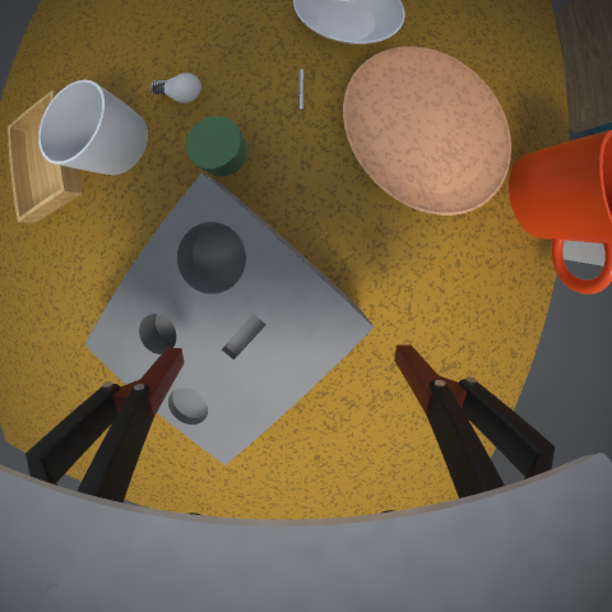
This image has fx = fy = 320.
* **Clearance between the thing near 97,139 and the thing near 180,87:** 1.9 centimeters
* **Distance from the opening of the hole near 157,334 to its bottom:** 2.4 centimeters
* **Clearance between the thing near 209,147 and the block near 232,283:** 0.7 centimeters
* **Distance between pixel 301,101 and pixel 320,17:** 8.2 centimeters
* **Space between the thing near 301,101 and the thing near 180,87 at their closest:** 7.0 centimeters
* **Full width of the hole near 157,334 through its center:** 2.6 centimeters
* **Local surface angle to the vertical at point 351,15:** 90°
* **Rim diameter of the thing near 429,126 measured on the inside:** 12.9 centimeters
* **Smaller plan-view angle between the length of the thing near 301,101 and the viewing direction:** 5°
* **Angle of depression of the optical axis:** 78°
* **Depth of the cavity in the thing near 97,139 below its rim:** 6.2 centimeters
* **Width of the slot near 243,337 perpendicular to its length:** 1.0 centimeters
